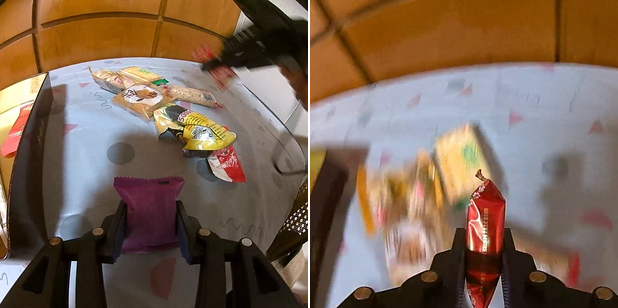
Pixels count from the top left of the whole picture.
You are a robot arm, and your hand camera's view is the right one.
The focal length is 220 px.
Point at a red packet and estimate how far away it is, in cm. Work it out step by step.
Location: (485, 231)
Edges: (466, 247), (501, 249)
Apparent size = √((501 - 466)² + (249 - 247)²) = 35 px
Physical size ≈ 1.6 cm
Depth = focal length × physical size / apparent size = 220 × 1.6 / 35 = 10.1 cm
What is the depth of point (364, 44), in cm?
31.4
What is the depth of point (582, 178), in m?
0.222
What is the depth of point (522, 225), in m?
0.213
